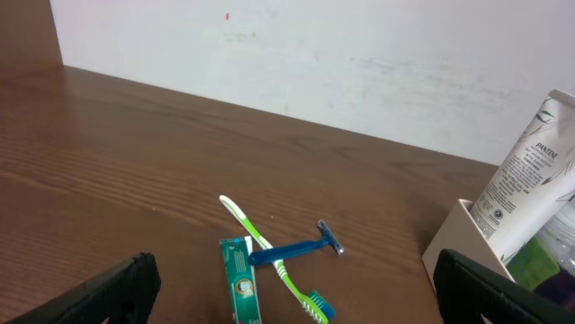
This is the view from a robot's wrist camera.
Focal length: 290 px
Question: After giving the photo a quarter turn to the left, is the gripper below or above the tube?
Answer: Below

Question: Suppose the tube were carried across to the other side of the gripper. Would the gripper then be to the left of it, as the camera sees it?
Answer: No

